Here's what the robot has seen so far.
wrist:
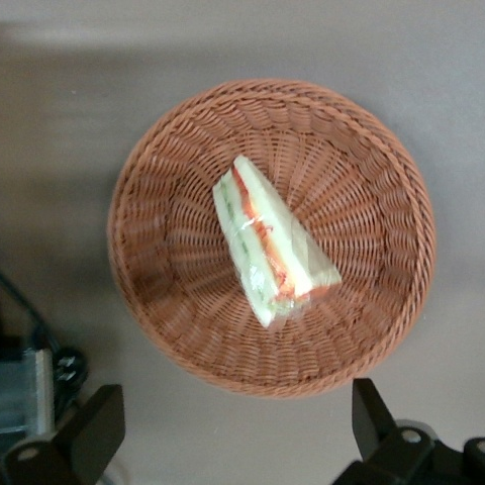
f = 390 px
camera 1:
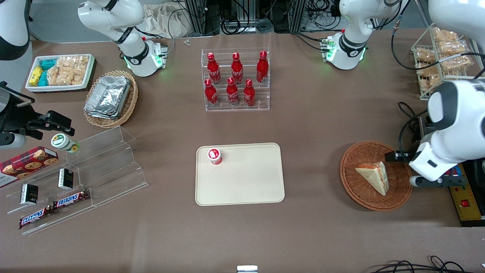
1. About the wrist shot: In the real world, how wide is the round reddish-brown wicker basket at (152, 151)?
289 mm
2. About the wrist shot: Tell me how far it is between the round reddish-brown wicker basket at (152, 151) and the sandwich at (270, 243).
137 mm
